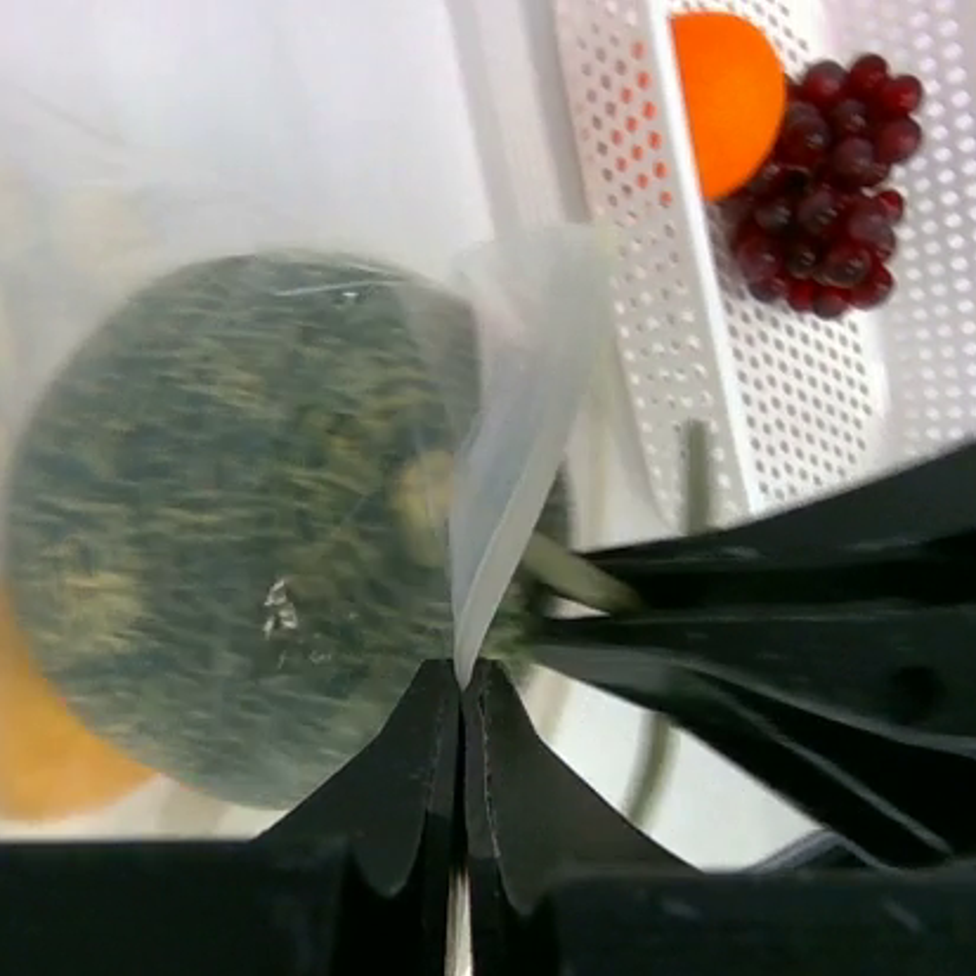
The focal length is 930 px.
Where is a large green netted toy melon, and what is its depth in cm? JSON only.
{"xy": [232, 483], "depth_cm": 14.9}
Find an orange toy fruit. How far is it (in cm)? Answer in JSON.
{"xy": [731, 67], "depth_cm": 37.6}
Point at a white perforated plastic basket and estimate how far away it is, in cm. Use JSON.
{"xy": [814, 405], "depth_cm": 50.7}
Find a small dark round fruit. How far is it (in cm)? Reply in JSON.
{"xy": [899, 140], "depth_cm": 42.1}
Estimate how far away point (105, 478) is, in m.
0.152
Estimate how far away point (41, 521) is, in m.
0.158
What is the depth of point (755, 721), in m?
0.160
